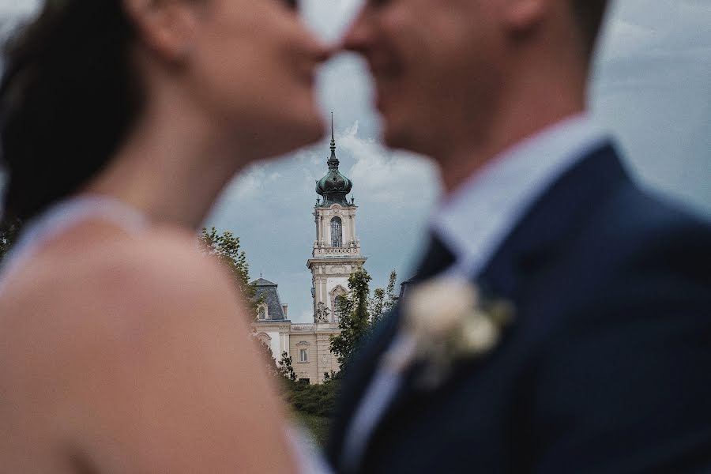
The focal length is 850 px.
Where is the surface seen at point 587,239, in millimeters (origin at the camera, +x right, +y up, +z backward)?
(452, -5, -1659)

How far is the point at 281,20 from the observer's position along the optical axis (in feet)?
6.01

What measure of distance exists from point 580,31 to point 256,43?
711 millimetres

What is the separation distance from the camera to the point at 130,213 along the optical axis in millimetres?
1681

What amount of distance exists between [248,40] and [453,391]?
846 millimetres

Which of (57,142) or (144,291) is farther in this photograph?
(57,142)

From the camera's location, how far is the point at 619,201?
1717mm

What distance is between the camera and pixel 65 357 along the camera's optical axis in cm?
143

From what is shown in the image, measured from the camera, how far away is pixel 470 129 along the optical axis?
186cm

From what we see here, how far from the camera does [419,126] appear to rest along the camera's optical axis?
1.92 meters

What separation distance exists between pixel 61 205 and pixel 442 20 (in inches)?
35.3

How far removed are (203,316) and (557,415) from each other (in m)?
0.65

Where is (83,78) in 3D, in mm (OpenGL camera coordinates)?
(-587, 342, -1834)

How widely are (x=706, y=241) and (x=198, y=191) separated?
1014mm

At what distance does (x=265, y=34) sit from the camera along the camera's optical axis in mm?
1819

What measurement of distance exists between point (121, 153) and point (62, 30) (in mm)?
306

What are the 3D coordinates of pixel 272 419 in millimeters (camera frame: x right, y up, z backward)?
(-143, -313, -1460)

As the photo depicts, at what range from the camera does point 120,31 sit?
1.85 m

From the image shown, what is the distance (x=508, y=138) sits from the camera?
1.83 meters

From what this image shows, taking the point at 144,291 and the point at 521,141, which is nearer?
the point at 144,291

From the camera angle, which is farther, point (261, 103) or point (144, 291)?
point (261, 103)
